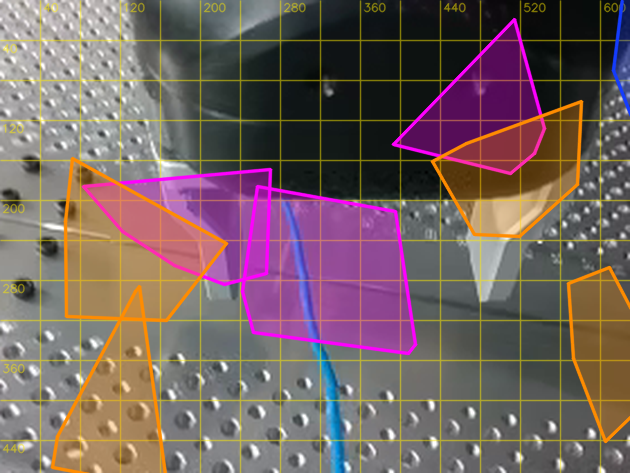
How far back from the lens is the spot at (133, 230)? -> Roughly 14.6 in from the viewpoint.
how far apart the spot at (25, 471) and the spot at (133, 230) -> It's about 5.6 in.
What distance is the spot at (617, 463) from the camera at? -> Looks like 12.7 in.
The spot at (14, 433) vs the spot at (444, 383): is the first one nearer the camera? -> Yes
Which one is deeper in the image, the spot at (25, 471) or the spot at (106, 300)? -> That would be the spot at (106, 300).
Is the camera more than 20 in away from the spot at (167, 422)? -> No
